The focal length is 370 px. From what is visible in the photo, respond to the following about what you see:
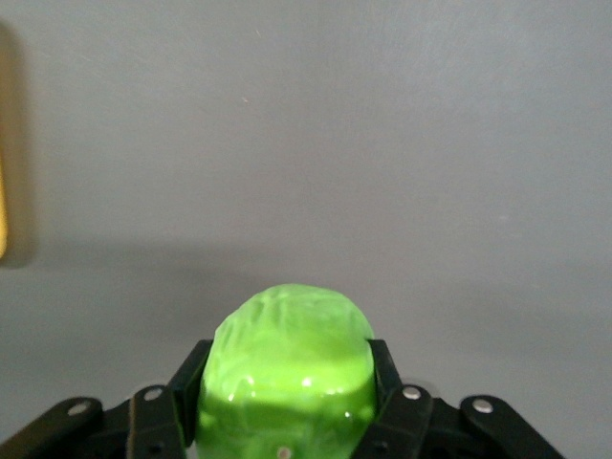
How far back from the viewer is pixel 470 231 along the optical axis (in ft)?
1.284

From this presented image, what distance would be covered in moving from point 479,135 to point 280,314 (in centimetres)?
31.9

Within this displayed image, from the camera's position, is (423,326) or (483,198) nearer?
(483,198)

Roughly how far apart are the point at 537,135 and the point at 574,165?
0.165 ft

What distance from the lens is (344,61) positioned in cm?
35.7

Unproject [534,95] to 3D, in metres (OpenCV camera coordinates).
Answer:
(0.220, -0.132, 0.357)

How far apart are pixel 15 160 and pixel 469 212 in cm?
48.6

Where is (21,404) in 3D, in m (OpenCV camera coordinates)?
(-0.363, 0.219, 0.464)

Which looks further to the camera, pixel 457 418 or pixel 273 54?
pixel 273 54

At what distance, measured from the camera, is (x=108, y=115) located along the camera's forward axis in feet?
1.239

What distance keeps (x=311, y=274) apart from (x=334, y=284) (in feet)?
0.091

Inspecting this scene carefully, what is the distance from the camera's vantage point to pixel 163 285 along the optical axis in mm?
420

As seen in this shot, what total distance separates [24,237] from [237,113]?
0.281m

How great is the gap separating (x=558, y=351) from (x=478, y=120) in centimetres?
28.1

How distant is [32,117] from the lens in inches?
14.99

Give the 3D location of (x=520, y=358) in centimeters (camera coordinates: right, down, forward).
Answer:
(24.5, 14.7, 42.4)

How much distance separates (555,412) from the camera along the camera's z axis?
43.9 centimetres

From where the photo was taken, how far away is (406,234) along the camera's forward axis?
0.395m

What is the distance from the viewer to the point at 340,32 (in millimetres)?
351

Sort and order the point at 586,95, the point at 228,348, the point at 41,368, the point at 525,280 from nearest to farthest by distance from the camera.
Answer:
the point at 228,348, the point at 586,95, the point at 525,280, the point at 41,368

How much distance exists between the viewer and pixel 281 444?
0.112 m

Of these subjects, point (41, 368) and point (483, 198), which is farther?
point (41, 368)

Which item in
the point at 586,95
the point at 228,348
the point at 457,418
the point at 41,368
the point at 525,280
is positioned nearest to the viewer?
the point at 457,418
